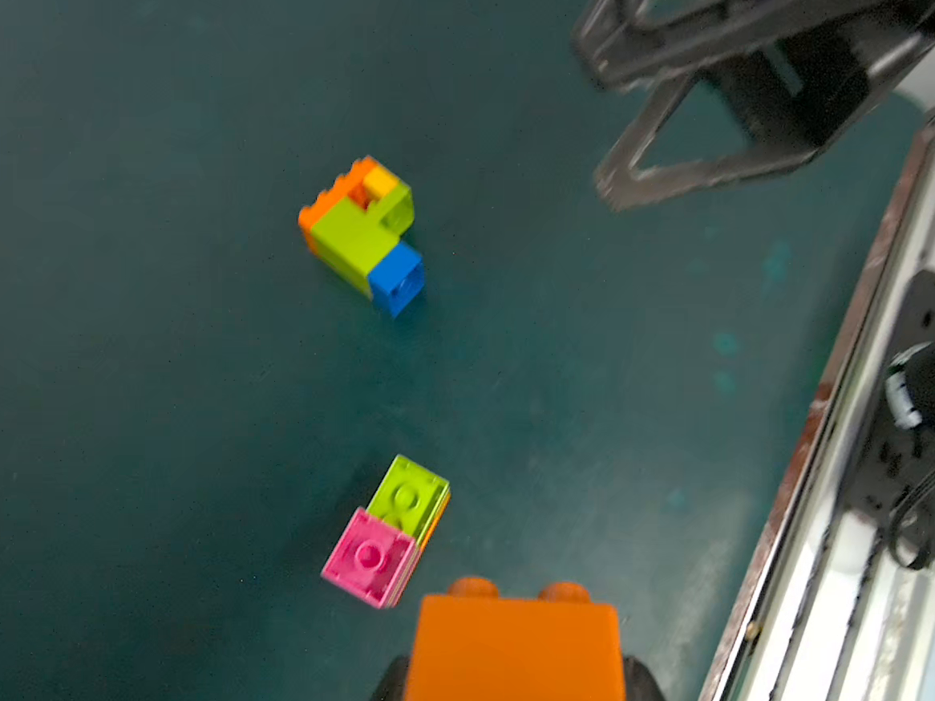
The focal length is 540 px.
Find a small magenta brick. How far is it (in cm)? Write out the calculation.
Pixel: (372, 559)
Opposite edges: (338, 540), (407, 580)
Span in pixels = sqrt((407 - 338)^2 + (580 - 540)^2) = 80 px
Real span: about 3.9 cm
Distance = focal length * real span / span in pixels = 540 * 3.9 / 80 = 26.3 cm
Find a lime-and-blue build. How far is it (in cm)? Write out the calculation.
Pixel: (356, 221)
Opposite edges: (326, 190), (423, 272)
Span in pixels = sqrt((423 - 326)^2 + (272 - 190)^2) = 127 px
Real span: about 8.3 cm
Distance = focal length * real span / span in pixels = 540 * 8.3 / 127 = 35.3 cm
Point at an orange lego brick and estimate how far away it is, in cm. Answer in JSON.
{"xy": [516, 682], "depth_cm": 7.9}
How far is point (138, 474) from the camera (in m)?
0.306
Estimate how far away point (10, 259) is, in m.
0.341
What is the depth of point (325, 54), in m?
0.424
